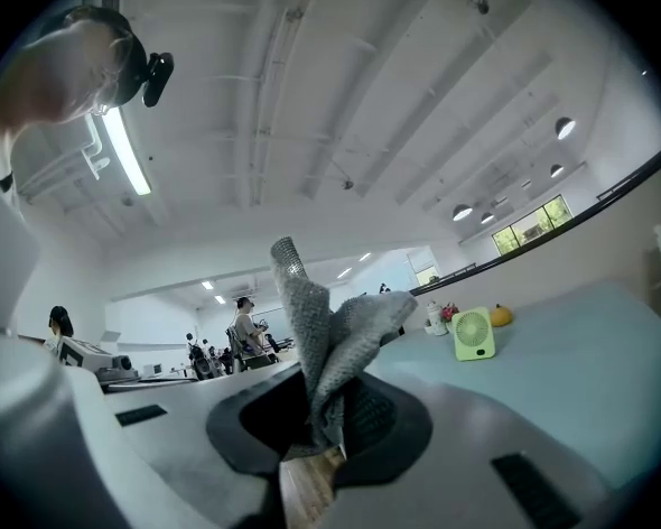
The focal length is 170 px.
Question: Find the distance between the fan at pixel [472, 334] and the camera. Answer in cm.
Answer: Somewhere near 42.6 centimetres.

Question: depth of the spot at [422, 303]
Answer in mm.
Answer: About 1025 millimetres from the camera.

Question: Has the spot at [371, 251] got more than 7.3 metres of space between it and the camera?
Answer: No.

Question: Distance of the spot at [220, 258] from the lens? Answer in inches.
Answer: Close to 93.2 inches.

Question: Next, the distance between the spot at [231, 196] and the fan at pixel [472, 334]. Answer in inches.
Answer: Close to 135.0 inches.

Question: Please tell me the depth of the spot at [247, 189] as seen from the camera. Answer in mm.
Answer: The spot at [247, 189] sits about 2432 millimetres away.

